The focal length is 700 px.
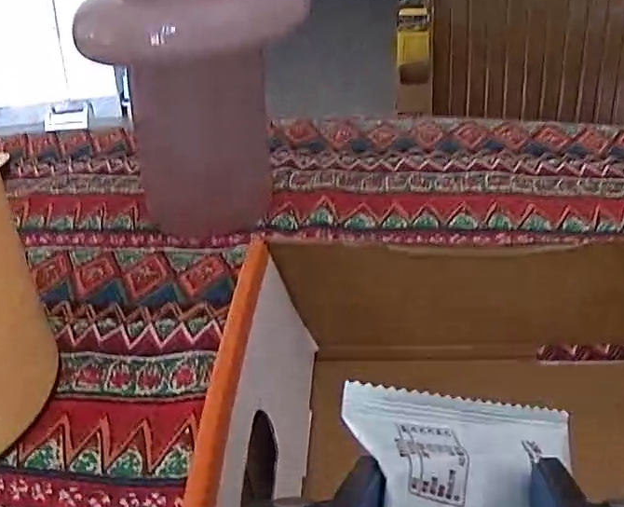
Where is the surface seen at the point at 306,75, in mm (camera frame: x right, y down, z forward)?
(-42, -797, 3084)

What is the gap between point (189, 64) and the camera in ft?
1.322

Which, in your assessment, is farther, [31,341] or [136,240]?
[136,240]

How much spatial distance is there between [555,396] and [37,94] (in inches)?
109.68

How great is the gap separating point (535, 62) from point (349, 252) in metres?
0.906

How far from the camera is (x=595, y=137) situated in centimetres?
57.1

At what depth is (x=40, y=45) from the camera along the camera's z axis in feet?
8.438

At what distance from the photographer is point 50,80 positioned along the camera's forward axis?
266.9 cm

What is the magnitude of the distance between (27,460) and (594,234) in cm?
37.5

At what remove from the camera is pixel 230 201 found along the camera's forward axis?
456 mm

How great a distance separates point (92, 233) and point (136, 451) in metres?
0.211

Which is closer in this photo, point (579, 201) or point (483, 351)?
point (483, 351)

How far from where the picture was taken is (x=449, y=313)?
0.329m

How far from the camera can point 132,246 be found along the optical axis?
0.459 meters

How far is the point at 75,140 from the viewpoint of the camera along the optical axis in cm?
62.5

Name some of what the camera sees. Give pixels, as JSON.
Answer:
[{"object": "white packet", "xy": [464, 492]}]

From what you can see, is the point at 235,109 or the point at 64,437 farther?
the point at 235,109

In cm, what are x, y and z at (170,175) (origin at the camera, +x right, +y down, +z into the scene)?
(-9.3, -5.0, 44.6)
